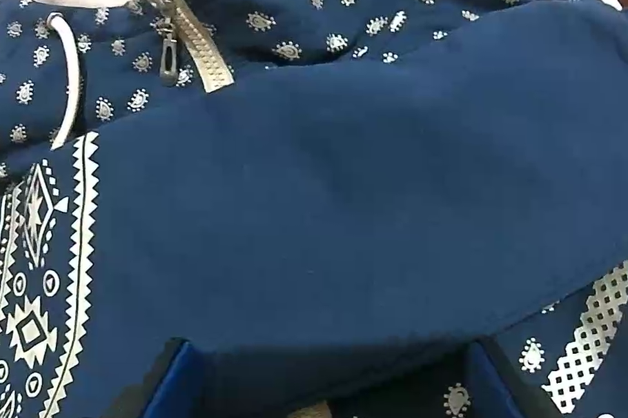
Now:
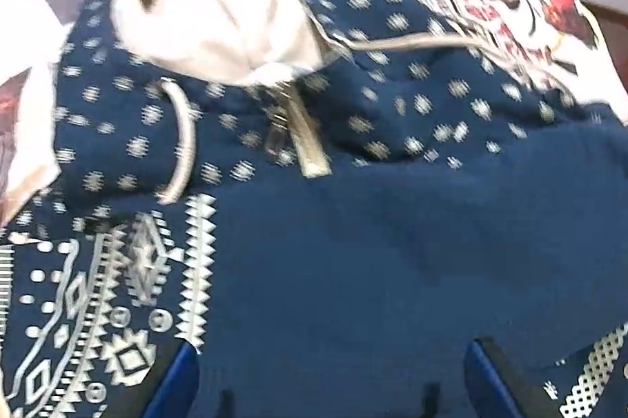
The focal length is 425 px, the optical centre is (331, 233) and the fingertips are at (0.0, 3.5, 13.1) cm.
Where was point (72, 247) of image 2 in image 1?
out of view
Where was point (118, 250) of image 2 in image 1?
[17, 210]
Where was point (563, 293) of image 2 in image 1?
[544, 214]
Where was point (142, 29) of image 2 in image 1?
out of view
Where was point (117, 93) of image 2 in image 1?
[10, 41]
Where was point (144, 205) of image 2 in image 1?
[38, 155]
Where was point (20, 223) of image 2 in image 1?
out of view
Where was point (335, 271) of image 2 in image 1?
[230, 205]
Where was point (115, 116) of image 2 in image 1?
[7, 65]
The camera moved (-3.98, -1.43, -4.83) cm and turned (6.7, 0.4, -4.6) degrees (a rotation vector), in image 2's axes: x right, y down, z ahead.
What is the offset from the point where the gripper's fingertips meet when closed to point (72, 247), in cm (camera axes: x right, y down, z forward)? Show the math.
Match in image 1: out of view, so can't triangulate
Estimated depth ≈ 22.9 cm
Right of the camera ≈ -16.2 cm
Down from the camera ≈ 0.9 cm
From the fingertips = (right, down, depth) - fingertips = (-16.2, 0.9, 22.9) - (0.0, 3.5, 13.1) = (-16.2, -2.6, 9.8) cm
Would the fingertips close on that exact spot? no
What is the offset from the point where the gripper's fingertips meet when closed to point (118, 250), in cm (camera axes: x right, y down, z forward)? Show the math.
Match in image 1: (17, 210)
Lens distortion: too large to triangulate
Estimated depth ≈ 22.3 cm
Right of the camera ≈ -12.3 cm
Down from the camera ≈ 1.0 cm
From the fingertips = (right, down, depth) - fingertips = (-12.3, 1.0, 22.3) - (0.0, 3.5, 13.1) = (-12.3, -2.5, 9.2) cm
Would the fingertips close on that exact spot? no
